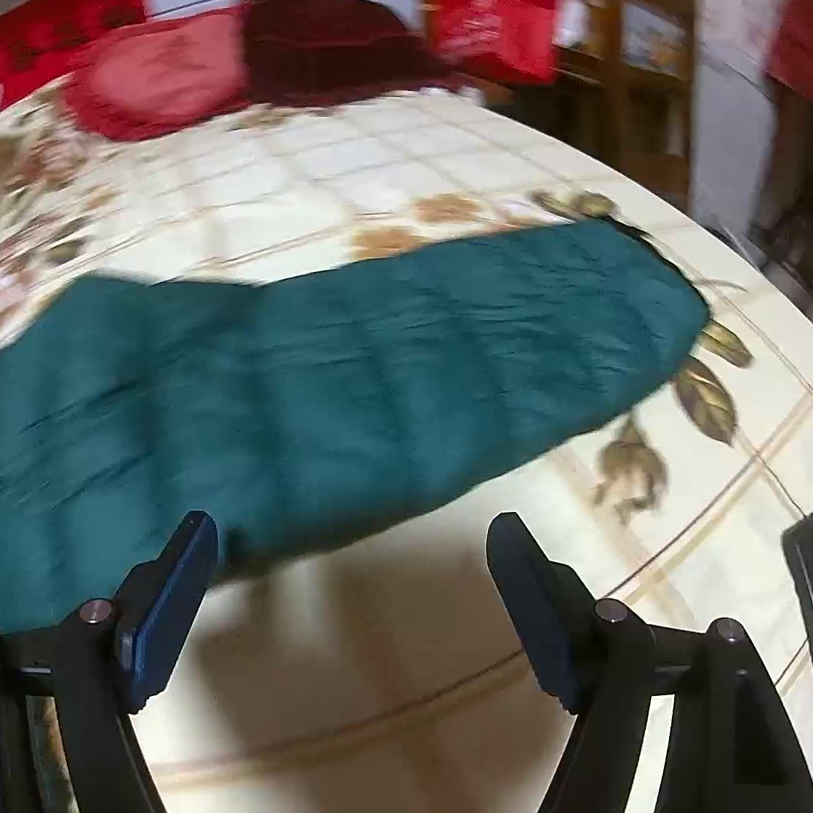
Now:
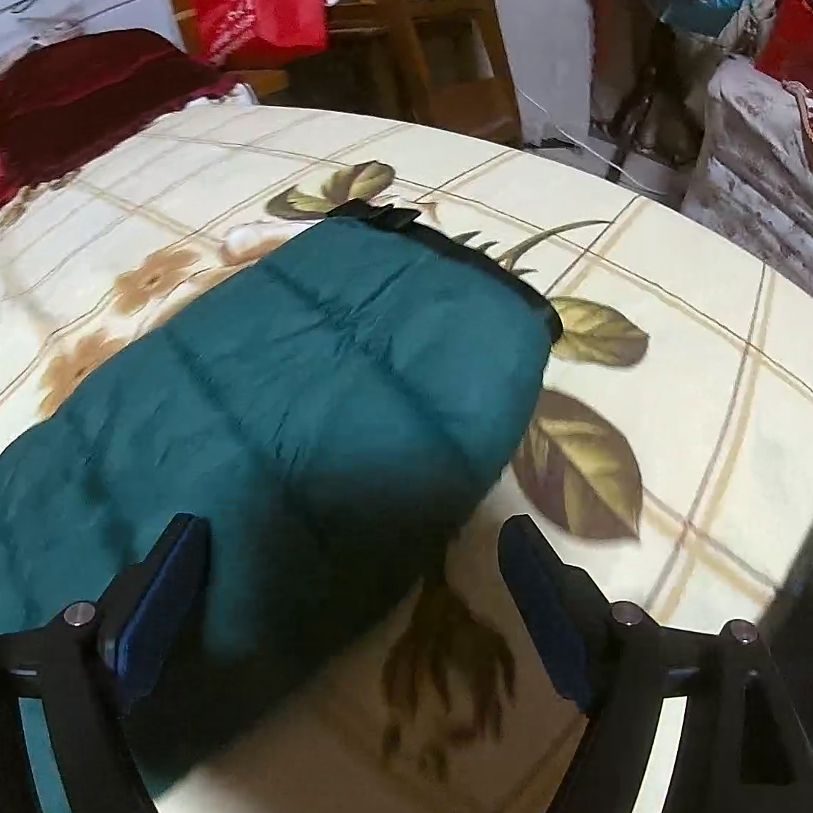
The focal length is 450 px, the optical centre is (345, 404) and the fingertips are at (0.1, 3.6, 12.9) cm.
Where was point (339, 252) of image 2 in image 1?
[605, 242]
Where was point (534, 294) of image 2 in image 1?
[704, 300]
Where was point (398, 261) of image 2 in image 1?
[636, 255]
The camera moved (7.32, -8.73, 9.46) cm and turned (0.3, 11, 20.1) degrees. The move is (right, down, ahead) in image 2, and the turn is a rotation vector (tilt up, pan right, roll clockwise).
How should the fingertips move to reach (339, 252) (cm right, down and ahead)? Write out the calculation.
Match in image 1: (605, 242)
Lens distortion: too large to triangulate
Estimated depth ~ 17.0 cm
Right of the camera ~ -0.3 cm
Down from the camera ~ -6.0 cm
Offset = (right, down, depth) - fingertips = (-0.3, -6.0, 17.0) - (0.1, 3.6, 12.9) = (-0.4, -9.6, 4.1) cm
If I closed now, would that point be between the fingertips? no
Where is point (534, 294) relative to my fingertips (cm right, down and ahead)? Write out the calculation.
Match in image 1: (704, 300)
Lens distortion: too large to triangulate
Estimated depth ~ 13.9 cm
Right of the camera ~ 6.4 cm
Down from the camera ~ -3.7 cm
Offset = (right, down, depth) - fingertips = (6.4, -3.7, 13.9) - (0.1, 3.6, 12.9) = (6.3, -7.3, 1.0) cm
If I closed now, would that point be between the fingertips? no
